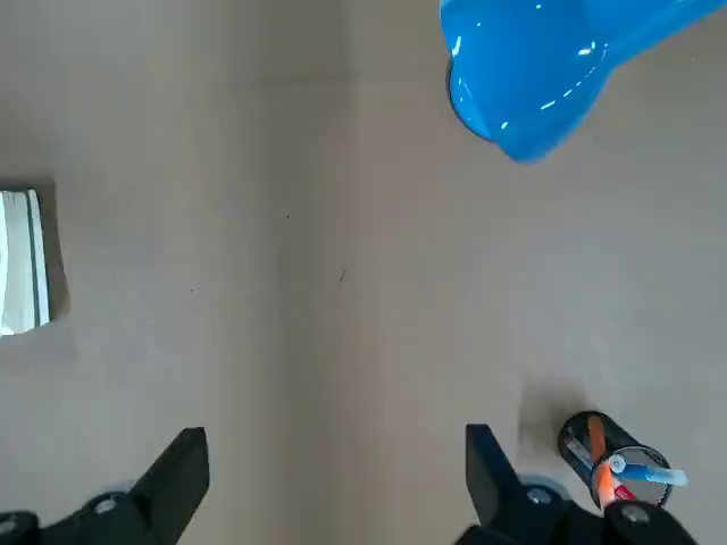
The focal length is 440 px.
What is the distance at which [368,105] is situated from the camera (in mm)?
523

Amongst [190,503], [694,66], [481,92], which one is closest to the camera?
[190,503]

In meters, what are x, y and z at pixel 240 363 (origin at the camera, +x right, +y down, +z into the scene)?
(-0.161, 0.115, 0.566)

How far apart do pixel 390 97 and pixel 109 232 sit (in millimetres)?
386

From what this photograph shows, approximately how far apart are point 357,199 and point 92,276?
35.2cm

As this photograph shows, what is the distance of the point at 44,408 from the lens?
1.904 feet

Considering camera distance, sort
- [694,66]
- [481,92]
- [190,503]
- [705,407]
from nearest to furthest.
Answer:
[190,503] < [481,92] < [694,66] < [705,407]

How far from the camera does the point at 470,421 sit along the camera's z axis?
0.569m

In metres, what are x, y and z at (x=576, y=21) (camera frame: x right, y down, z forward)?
(0.103, -0.123, 0.212)

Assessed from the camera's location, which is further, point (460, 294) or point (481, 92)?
point (460, 294)

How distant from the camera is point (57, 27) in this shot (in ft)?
1.713

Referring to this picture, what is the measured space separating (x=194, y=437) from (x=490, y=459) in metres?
0.088

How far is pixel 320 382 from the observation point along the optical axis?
0.567m

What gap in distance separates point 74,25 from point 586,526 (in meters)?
0.680

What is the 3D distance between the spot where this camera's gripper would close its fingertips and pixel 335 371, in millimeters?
416

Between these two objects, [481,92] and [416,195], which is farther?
[416,195]

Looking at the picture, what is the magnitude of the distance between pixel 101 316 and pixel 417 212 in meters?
0.424

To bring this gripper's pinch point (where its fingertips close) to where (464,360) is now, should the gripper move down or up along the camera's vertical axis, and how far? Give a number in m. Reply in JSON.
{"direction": "down", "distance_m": 0.055}

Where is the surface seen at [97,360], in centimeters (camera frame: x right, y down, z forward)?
(-35.0, 11.3, 57.1)

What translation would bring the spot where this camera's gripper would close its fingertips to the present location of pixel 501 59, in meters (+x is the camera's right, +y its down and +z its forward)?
(0.078, -0.164, 0.067)

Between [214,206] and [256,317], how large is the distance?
148 millimetres

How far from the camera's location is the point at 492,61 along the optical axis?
223 mm

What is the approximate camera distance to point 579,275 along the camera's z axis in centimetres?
54.2

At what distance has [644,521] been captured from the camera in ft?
0.281

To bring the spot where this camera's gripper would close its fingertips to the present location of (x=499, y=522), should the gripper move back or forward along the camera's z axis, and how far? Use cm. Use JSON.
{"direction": "back", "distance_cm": 6.8}

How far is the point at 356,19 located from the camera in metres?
0.512
